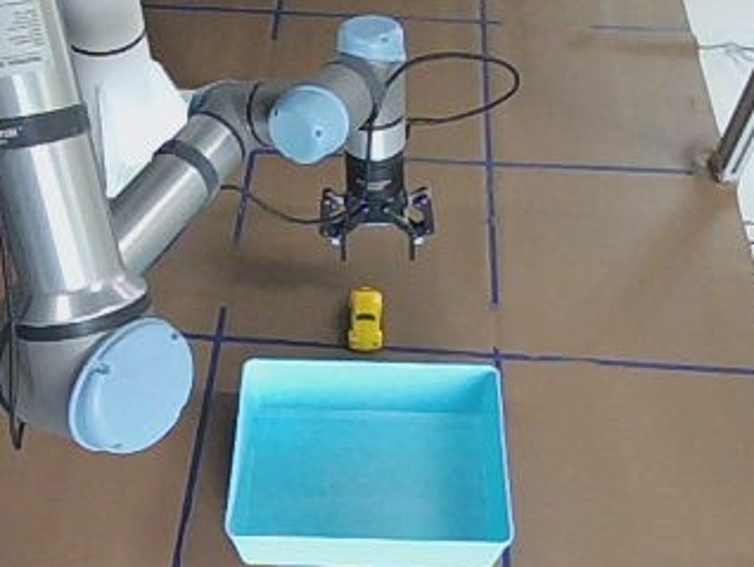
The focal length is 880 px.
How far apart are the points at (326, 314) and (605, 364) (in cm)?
40.3
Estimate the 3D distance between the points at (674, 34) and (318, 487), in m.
1.170
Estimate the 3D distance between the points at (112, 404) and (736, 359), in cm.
91.2
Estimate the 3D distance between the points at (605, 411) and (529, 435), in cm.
11.5
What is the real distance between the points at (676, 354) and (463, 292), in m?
0.314
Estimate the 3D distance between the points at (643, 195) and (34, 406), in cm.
106.6
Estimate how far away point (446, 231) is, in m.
1.381
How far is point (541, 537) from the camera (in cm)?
107.9
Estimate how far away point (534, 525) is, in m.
1.089
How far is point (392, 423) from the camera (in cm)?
116.5
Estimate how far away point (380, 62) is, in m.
0.962
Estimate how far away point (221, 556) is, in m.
1.066
